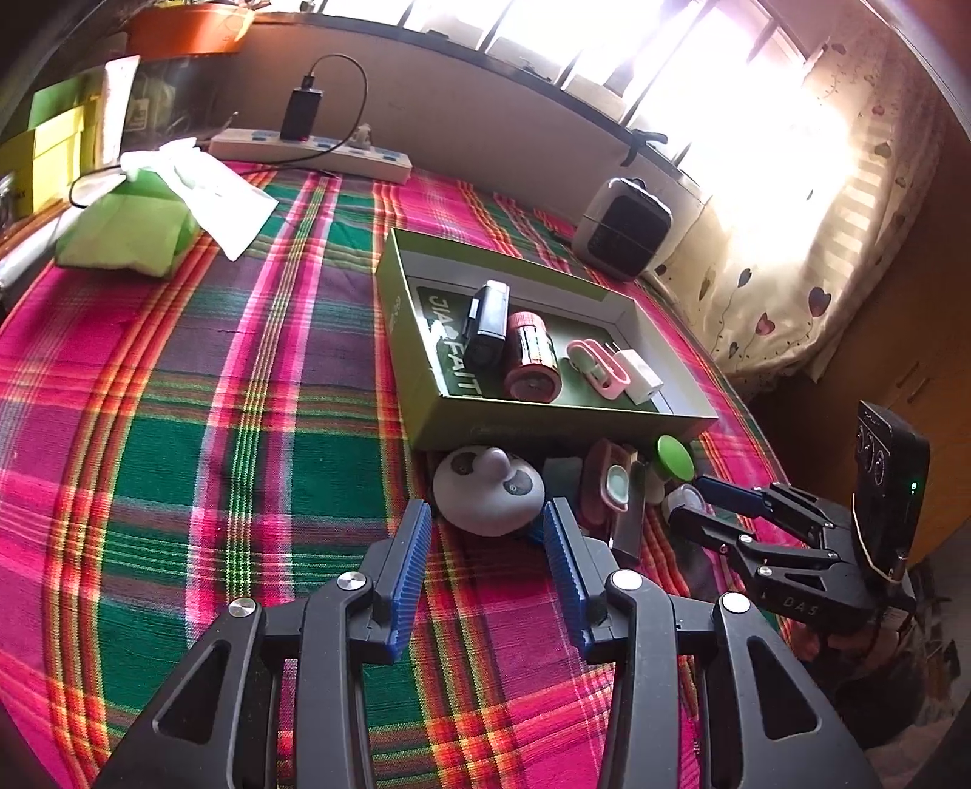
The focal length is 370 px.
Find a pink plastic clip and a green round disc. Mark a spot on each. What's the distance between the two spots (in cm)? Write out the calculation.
Pink plastic clip: pixel (608, 379), depth ≈ 25.5 cm
Green round disc: pixel (675, 461), depth ≈ 19.8 cm
Difference in the image plane ≈ 5.8 cm
Depth difference = 25.5 - 19.8 = 5.7 cm
Distance = √(difference in the image plane² + depth difference²) = √(5.8² + 5.7²) = 8.1 cm
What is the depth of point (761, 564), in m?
0.140
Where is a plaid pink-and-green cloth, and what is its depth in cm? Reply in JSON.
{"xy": [204, 442], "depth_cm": 11.7}
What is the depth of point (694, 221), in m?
0.587
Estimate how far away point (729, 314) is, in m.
0.603
